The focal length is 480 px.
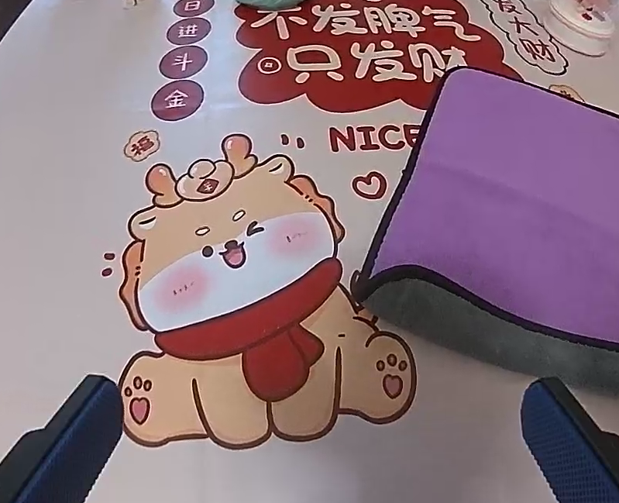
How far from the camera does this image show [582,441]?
81mm

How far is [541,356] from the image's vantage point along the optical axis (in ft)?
1.045

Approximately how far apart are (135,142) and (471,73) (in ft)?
1.215

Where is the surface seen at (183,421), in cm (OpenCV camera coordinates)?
(-8.6, 11.5, 30.2)

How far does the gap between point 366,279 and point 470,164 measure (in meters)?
0.165

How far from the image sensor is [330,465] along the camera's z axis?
0.948 feet

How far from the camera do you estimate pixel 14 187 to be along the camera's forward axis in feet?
1.336

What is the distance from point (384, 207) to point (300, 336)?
135 mm

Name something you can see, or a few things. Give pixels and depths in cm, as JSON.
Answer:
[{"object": "purple towel", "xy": [538, 217], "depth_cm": 39.0}, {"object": "pink printed tablecloth", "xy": [26, 263], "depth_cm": 36.2}]

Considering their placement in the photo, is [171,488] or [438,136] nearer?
[171,488]

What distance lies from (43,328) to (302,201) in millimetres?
238

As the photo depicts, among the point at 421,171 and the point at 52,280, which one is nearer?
the point at 52,280

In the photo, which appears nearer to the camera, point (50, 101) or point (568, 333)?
point (568, 333)

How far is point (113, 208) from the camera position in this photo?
0.393 meters

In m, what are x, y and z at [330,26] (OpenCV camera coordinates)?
(0.025, -0.277, 0.543)

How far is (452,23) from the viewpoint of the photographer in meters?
0.560

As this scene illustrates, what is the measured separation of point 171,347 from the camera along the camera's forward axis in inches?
12.97

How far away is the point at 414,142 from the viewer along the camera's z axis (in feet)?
1.437
